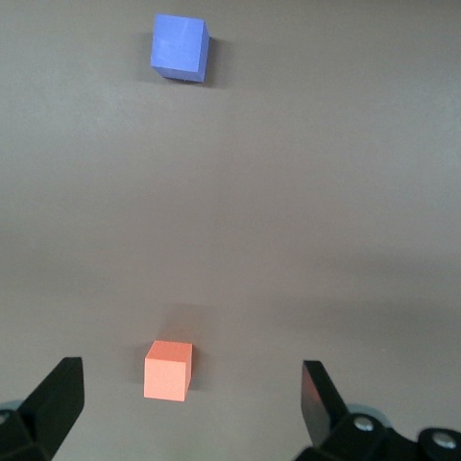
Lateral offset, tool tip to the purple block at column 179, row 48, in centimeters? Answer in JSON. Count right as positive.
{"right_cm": -3.6}

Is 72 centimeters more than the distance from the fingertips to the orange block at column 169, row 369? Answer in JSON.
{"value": true}

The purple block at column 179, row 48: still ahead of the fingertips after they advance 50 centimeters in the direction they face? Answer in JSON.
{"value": false}

